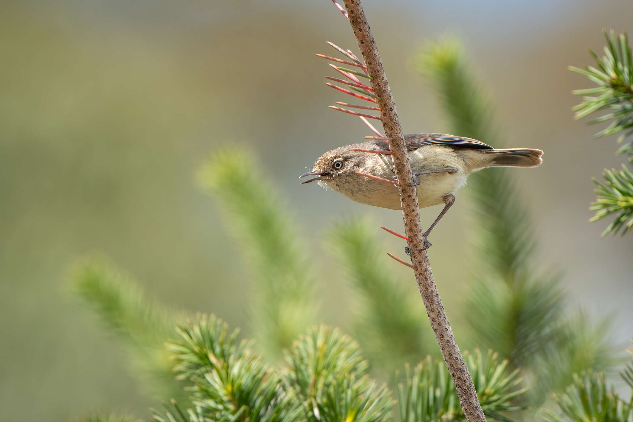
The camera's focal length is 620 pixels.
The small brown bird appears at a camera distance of 262 mm.
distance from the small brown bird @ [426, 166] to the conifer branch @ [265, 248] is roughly 85 mm
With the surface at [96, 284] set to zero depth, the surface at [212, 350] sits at -72 mm.
